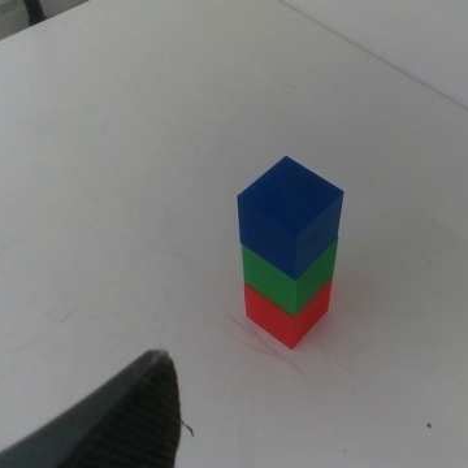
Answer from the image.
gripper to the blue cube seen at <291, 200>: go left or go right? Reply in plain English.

To reach the blue cube seen at <291, 200>, the hand has to go left.

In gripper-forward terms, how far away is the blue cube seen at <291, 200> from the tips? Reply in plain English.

Moving straight along its axis, the tool tip reaches the level of the blue cube seen at <291, 200> after 9.9in.

